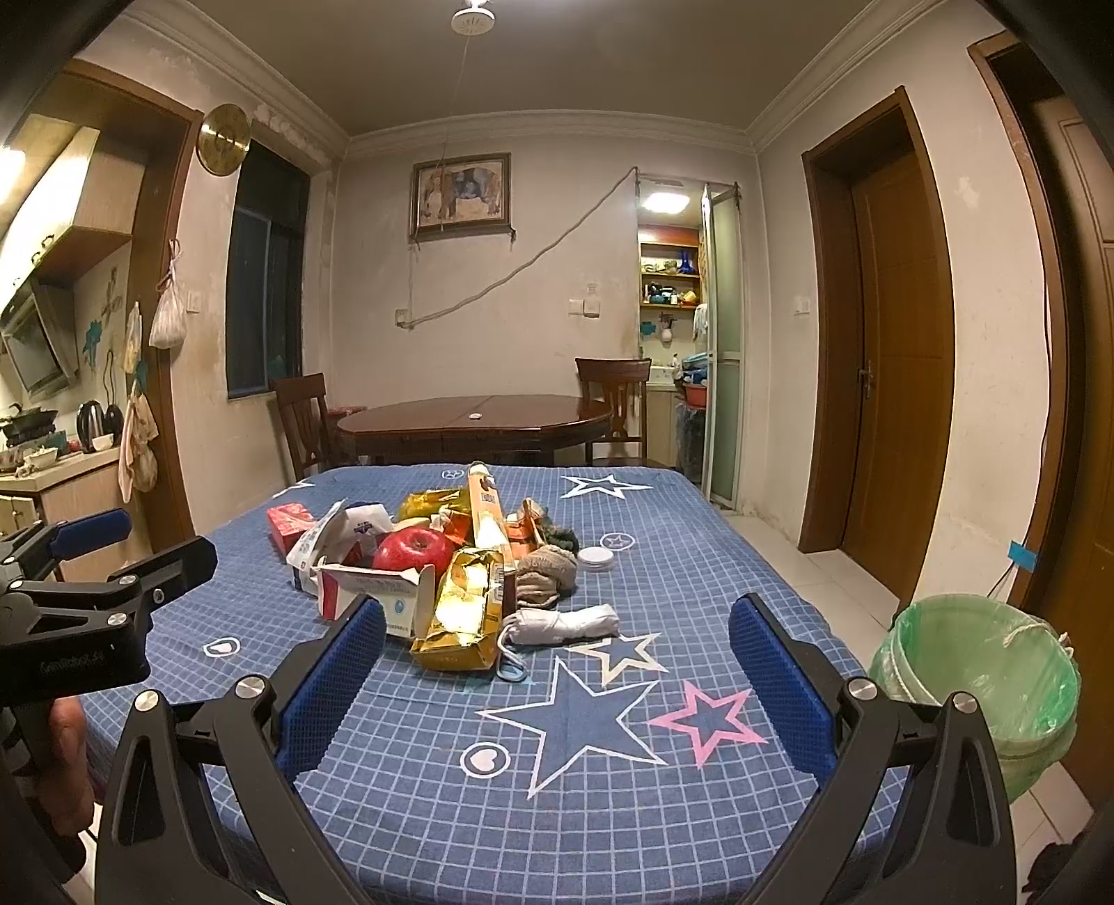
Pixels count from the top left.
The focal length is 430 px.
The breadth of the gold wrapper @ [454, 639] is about 4.5 cm.
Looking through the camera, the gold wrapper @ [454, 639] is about 24.7 cm away.
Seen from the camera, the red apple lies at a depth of 32.2 cm.
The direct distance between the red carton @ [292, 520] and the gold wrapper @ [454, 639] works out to 34.5 cm.
